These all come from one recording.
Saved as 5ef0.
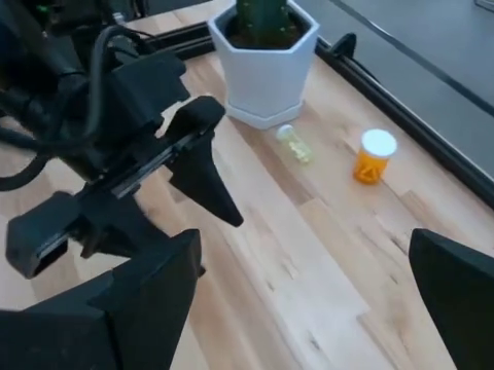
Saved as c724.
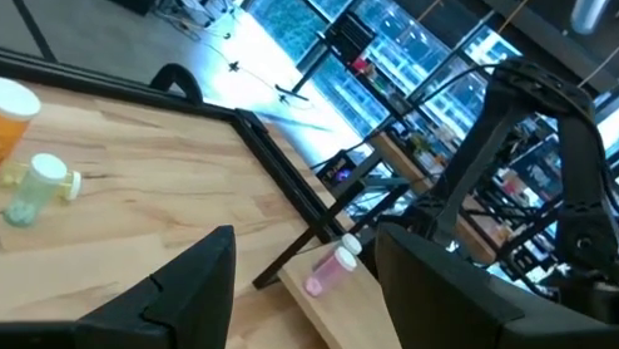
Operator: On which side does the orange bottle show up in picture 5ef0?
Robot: right
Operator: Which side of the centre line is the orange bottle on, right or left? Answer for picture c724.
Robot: left
